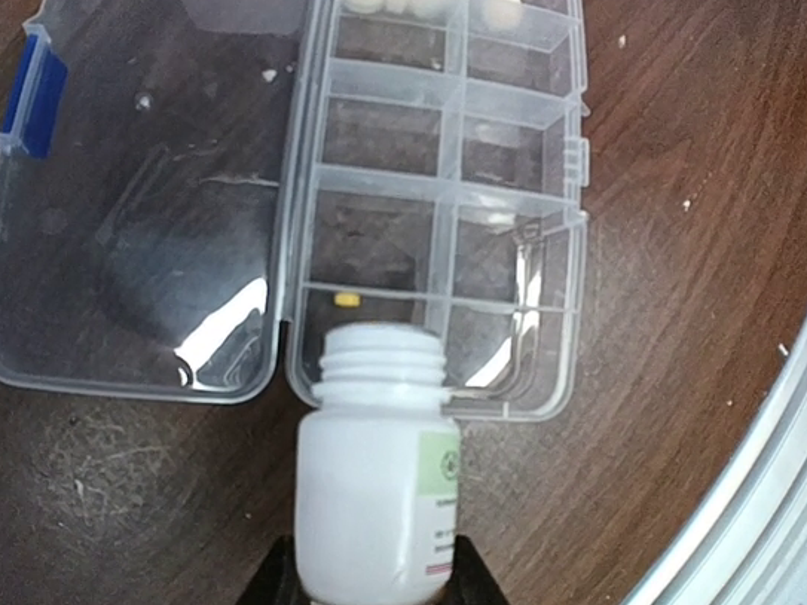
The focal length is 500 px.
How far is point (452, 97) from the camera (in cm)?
12.2
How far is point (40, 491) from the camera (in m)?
0.114
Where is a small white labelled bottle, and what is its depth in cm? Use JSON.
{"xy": [378, 451], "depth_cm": 7.7}
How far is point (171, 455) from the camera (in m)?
0.118
